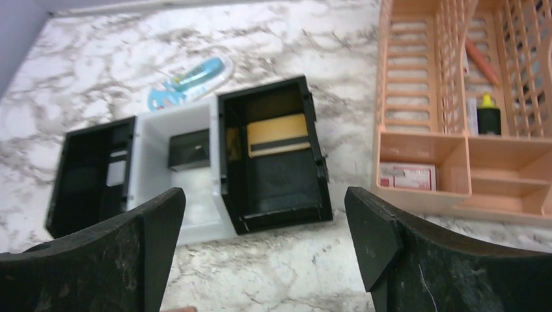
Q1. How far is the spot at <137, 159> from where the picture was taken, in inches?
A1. Around 14.4 in.

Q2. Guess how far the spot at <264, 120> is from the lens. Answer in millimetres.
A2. It's 429 mm away.

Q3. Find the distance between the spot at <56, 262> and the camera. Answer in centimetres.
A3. Approximately 6.2 cm.

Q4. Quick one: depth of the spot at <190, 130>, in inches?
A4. The depth is 16.8 in.

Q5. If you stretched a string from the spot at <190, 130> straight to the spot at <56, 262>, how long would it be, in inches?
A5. Somewhere around 15.0 in.

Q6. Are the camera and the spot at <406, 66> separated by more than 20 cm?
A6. Yes

